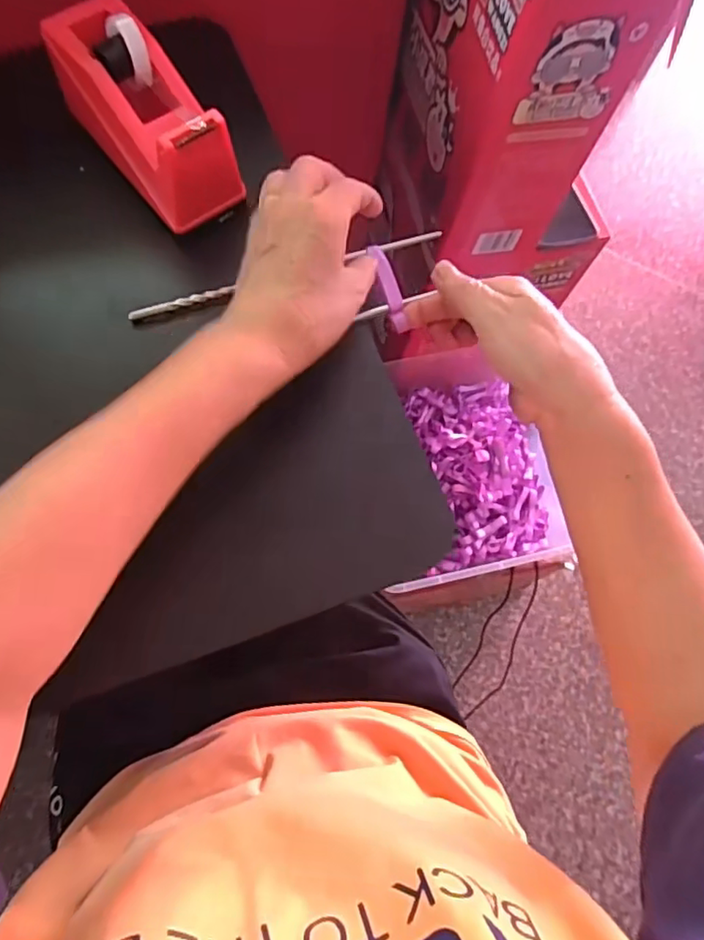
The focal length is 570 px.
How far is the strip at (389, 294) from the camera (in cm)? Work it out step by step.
Opposite edges: (373, 245), (404, 331)
True span ≈ 6.1 cm
Span in pixels = √((404 − 373)² + (331 − 245)²) = 91 px
Depth = focal length × true span ÷ span in pixels = 570 × 6.1 ÷ 91 = 38.2 cm
